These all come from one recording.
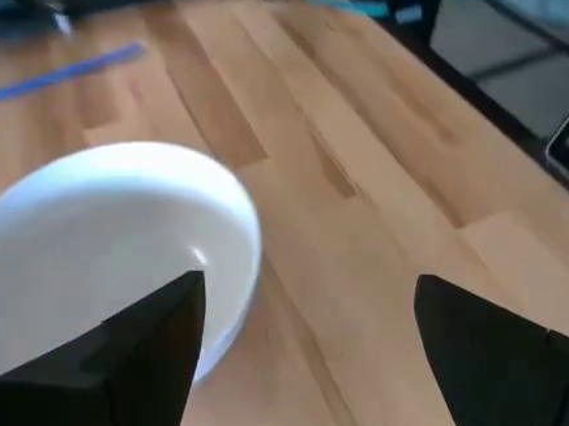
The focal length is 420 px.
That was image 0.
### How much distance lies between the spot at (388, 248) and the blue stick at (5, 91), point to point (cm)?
39.9 centimeters

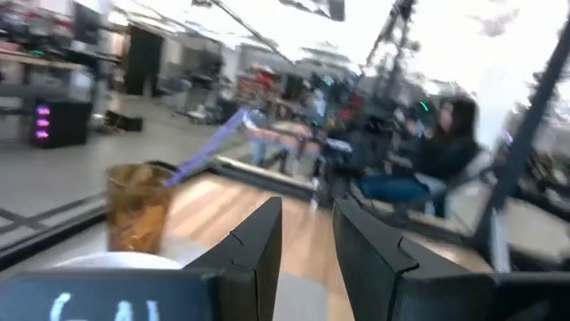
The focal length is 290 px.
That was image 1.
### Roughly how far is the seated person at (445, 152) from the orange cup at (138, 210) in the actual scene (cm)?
189.3 centimeters

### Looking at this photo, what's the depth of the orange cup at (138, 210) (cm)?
36.2 centimeters

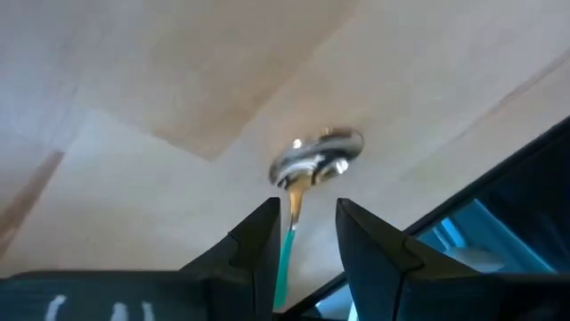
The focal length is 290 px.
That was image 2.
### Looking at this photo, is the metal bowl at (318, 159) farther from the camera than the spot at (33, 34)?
yes

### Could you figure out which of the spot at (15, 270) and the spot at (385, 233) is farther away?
the spot at (15, 270)

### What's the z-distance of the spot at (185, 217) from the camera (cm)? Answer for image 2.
15.9 centimeters

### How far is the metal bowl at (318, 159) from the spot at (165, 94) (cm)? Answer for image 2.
8.2 centimeters

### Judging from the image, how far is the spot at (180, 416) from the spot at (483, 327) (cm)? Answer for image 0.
6.3 centimeters

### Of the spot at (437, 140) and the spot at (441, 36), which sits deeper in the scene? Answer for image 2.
the spot at (437, 140)

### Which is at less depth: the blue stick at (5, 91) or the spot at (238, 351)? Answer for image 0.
the spot at (238, 351)

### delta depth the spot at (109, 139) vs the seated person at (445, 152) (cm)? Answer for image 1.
208.6 centimeters

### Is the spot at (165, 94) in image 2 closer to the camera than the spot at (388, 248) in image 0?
yes

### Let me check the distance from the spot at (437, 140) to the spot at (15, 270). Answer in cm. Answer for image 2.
24.6 centimeters

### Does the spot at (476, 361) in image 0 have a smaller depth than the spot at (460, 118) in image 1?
yes

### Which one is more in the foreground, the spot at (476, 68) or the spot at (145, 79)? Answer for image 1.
the spot at (476, 68)

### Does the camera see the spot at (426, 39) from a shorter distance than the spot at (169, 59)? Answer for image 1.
yes

